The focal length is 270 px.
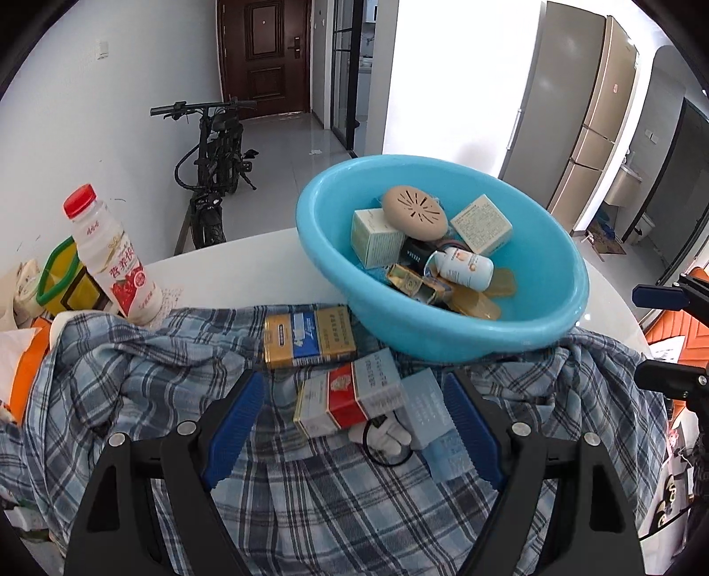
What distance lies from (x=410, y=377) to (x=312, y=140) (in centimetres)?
290.1

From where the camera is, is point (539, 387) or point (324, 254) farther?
point (539, 387)

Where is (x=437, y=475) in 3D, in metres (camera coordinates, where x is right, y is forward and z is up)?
(0.073, 0.197, -0.156)

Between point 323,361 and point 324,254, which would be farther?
point 323,361

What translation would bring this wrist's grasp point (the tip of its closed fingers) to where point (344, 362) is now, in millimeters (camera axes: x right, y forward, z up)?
(-9, 124, -25)

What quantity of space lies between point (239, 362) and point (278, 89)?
13.206ft

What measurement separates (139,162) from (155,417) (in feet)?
4.326

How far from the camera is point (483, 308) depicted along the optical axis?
296 millimetres

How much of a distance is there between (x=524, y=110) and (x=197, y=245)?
210.0cm

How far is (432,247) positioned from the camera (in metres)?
0.282

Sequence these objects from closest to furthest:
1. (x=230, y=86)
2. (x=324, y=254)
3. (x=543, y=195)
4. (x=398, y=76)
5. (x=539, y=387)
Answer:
(x=324, y=254), (x=539, y=387), (x=398, y=76), (x=543, y=195), (x=230, y=86)

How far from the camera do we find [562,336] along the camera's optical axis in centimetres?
15.5

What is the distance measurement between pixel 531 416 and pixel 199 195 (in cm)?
134.5

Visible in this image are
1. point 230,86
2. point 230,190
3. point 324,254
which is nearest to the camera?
point 324,254

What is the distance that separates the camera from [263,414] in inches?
8.12

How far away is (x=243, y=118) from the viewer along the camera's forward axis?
3009mm

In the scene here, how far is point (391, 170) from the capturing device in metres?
0.333

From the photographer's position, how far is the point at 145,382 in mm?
181

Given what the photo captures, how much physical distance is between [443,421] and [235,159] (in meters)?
1.802

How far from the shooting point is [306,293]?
33.1cm

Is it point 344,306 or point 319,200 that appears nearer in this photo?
point 319,200

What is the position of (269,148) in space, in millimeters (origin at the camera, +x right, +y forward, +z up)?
(-855, 2357, 1525)

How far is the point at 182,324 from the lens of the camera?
266 mm

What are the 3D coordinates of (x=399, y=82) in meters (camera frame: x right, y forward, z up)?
(0.228, 1.045, 1.101)

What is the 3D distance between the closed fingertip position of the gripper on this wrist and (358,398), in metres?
0.067

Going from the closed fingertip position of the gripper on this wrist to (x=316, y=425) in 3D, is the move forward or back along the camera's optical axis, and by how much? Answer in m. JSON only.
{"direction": "forward", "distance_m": 0.061}

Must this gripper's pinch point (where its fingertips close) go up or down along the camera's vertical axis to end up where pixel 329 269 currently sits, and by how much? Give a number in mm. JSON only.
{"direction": "up", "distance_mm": 55}
